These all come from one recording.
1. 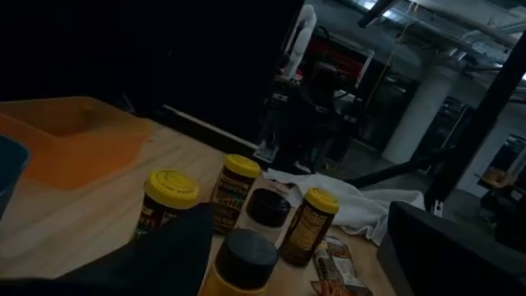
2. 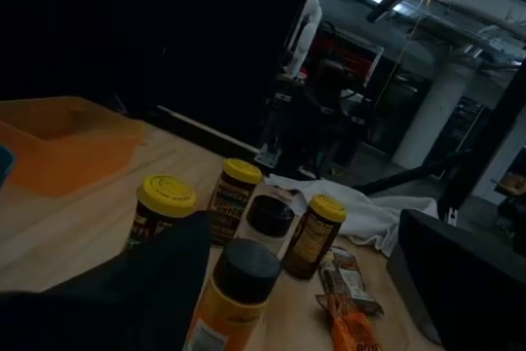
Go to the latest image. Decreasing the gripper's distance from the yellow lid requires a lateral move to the left.
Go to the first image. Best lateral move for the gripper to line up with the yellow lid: left.
